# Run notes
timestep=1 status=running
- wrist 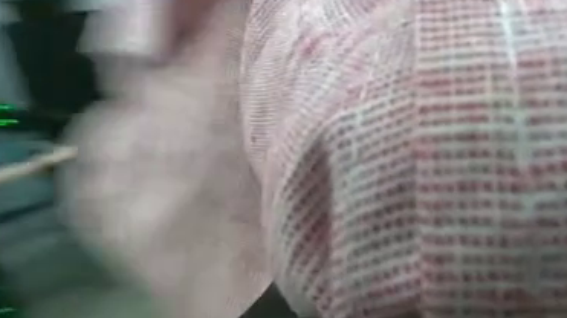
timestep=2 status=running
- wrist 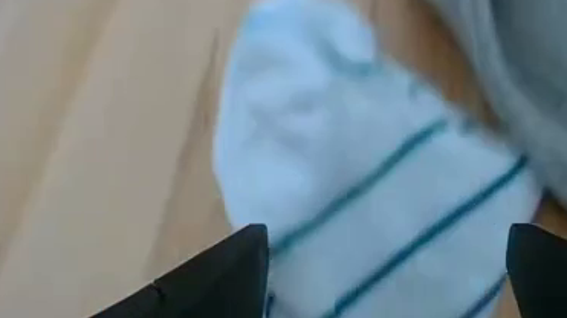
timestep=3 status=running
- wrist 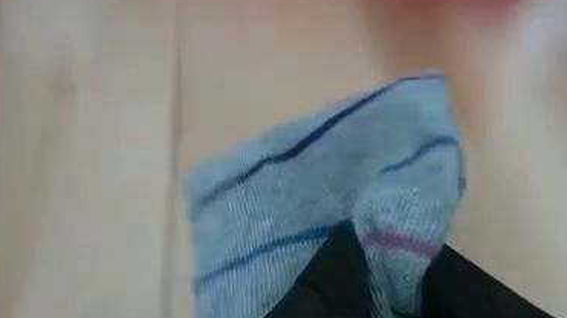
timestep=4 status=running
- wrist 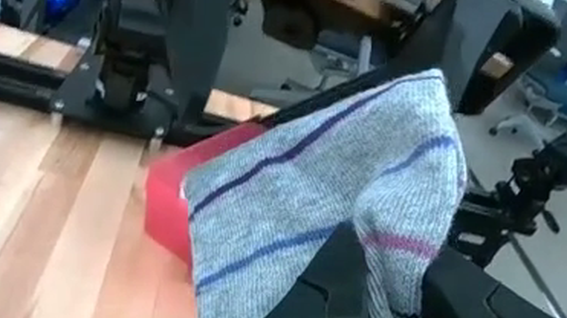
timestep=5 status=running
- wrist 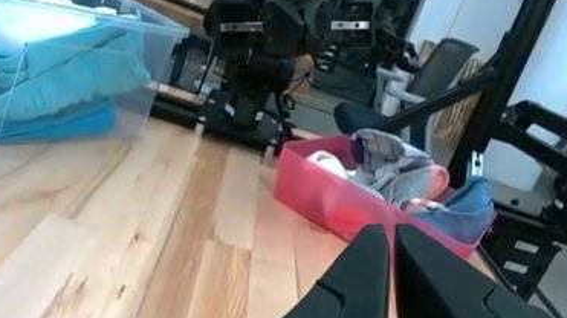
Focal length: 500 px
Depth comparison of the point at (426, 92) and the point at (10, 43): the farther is the point at (426, 92).
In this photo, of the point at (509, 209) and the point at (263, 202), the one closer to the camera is the point at (263, 202).
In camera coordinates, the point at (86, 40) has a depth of 52.8 centimeters.
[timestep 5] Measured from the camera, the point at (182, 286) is 40.3 centimeters away.
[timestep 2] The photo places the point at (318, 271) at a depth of 12.0 centimeters.
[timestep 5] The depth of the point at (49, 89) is 52.9 centimeters.
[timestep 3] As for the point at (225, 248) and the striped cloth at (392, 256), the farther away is the point at (225, 248).
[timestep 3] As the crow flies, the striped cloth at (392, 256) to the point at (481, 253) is 8.5 centimeters.
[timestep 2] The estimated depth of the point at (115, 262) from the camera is 14.2 centimeters.
